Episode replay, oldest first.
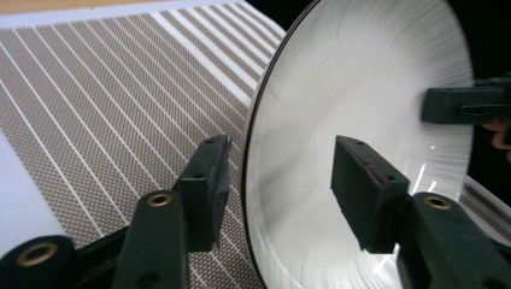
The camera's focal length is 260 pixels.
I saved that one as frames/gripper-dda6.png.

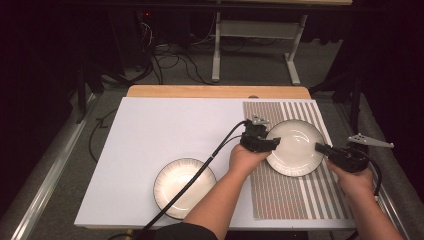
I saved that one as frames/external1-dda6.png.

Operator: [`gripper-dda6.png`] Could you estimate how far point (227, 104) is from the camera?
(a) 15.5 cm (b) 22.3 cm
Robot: (b)
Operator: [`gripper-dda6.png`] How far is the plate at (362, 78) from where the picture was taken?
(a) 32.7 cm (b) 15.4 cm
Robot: (b)
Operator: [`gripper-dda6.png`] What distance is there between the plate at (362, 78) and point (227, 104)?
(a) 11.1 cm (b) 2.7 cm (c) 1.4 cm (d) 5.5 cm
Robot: (a)
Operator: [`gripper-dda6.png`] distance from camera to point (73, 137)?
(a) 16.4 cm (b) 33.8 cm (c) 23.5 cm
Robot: (a)
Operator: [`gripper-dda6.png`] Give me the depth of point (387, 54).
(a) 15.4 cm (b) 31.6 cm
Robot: (a)
